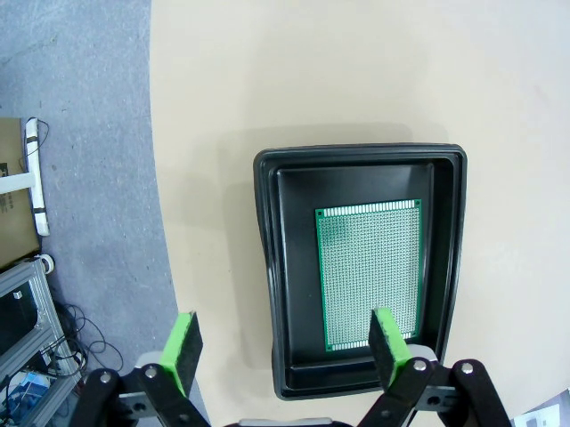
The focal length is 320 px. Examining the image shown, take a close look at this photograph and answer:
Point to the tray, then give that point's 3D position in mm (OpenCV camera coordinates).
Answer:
(272,268), at (-8, 31, 197)

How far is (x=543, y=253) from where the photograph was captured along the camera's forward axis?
238mm

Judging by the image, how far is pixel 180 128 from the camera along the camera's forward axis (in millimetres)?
205

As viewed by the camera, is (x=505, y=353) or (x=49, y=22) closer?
(x=505, y=353)

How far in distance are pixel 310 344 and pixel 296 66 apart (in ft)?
0.684

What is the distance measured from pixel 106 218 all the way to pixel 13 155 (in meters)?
0.472

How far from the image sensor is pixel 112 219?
1.063 meters

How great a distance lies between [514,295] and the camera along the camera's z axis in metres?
0.246

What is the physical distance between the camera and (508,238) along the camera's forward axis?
0.233m

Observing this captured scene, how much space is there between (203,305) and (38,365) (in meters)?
1.404

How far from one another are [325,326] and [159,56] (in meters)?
0.235

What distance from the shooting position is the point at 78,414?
6.7 centimetres

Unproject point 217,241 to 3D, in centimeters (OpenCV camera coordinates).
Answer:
(-4.8, 1.7, 22.5)

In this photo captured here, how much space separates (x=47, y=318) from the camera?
1019mm

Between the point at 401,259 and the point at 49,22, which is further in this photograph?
the point at 49,22

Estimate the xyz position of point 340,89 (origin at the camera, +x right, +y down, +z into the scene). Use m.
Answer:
(0.037, -0.087, 0.203)

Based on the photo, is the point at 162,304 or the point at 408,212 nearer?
the point at 408,212

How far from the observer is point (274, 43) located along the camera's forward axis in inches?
7.65
